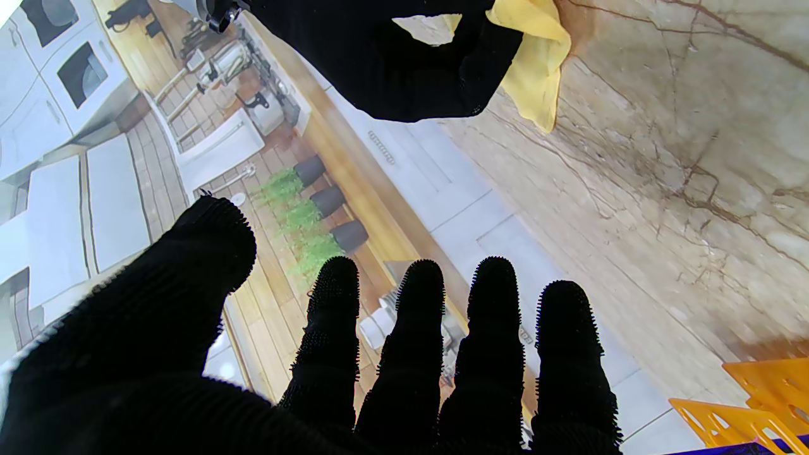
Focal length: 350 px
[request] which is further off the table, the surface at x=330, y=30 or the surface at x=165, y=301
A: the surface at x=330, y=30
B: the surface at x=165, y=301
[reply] B
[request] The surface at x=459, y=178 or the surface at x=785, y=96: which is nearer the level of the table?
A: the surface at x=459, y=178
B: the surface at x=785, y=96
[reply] B
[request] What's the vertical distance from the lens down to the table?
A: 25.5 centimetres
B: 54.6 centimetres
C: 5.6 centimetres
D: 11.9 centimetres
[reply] D
